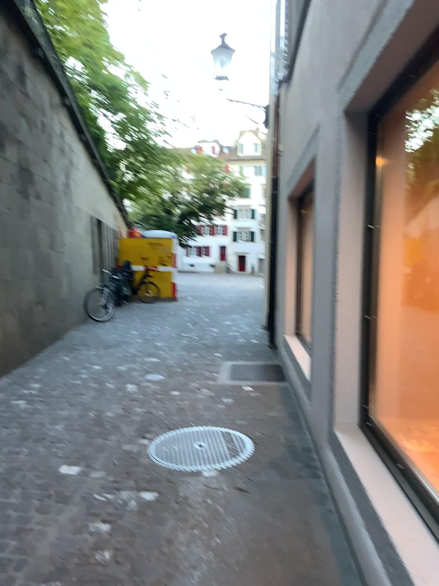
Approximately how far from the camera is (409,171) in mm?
2553

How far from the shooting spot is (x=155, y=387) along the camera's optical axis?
193 inches

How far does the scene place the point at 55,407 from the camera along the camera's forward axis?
4105 mm

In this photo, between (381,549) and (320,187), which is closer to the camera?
(381,549)

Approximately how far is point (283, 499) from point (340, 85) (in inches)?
87.1

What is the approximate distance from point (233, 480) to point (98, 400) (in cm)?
192

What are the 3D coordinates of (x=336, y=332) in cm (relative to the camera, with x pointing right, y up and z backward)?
(65, -25, -268)

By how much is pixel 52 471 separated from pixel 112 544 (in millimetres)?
886

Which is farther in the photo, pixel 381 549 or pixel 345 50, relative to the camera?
pixel 345 50

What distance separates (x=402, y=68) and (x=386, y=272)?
1002mm

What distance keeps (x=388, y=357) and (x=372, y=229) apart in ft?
2.28

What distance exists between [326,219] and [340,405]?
1084 millimetres

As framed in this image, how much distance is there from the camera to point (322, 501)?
101 inches

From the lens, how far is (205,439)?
348cm

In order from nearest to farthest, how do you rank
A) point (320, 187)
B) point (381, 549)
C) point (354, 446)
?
1. point (381, 549)
2. point (354, 446)
3. point (320, 187)

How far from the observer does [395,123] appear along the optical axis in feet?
8.38

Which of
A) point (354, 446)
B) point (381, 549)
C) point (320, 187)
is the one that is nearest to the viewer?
point (381, 549)

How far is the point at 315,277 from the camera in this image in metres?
3.22

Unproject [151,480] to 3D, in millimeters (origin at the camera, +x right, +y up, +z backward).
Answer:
(-395, -1132, -2840)

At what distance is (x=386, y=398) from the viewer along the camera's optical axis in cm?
264

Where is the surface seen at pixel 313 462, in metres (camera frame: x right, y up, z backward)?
(0.59, -1.09, -3.03)

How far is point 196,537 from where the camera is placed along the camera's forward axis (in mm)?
2250
